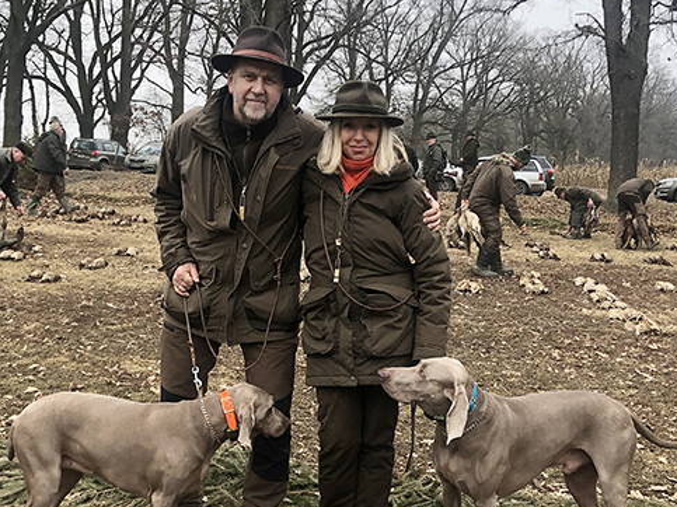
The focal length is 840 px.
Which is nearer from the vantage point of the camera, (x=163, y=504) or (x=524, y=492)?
(x=163, y=504)

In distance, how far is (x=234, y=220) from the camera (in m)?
4.03

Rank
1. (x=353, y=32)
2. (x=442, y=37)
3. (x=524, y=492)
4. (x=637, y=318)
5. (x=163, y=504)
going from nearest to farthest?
(x=163, y=504)
(x=524, y=492)
(x=637, y=318)
(x=353, y=32)
(x=442, y=37)

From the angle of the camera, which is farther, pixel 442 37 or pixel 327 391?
pixel 442 37

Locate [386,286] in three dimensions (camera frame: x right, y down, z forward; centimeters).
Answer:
(22, 15, 383)

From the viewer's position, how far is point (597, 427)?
3978 mm

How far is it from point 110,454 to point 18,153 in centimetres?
1044

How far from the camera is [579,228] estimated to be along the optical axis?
19891 mm

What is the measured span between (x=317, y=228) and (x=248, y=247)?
13.6 inches

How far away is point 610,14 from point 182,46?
73.3 ft

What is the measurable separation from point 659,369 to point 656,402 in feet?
4.10

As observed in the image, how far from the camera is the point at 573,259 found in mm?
16247

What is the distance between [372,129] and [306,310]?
0.88m

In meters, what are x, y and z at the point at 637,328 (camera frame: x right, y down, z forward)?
(3.54, 0.90, 10.00)

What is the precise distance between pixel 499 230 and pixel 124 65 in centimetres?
3057

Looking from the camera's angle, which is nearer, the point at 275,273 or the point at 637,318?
the point at 275,273

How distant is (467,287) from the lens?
11.9 metres

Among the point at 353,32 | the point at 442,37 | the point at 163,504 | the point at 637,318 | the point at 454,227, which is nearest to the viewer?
the point at 163,504

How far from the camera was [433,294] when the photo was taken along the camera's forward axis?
390 cm

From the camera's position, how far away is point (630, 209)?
1808 cm

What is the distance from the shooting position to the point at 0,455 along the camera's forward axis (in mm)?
5271

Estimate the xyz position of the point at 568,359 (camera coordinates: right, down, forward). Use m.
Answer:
(2.36, 1.09, 8.61)

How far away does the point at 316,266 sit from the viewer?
3.93 m
